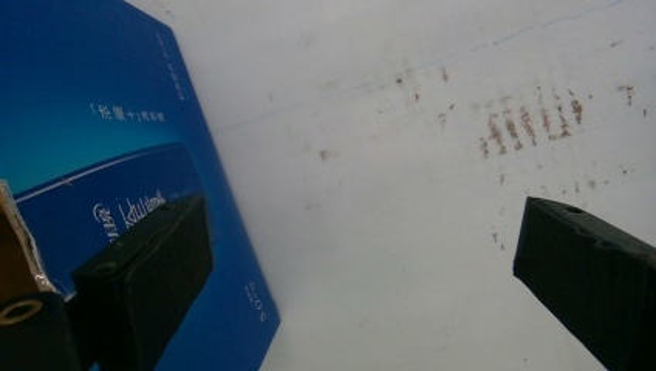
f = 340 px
### What depth would a depth sensor at the camera report for the spot at (421, 84)? I need it in cm.
23.9 cm

### What's the camera depth reading for the spot at (449, 118)? I need it in cm.
24.1 cm

### depth from camera for the spot at (167, 22)
I need it in cm.
24.7 cm

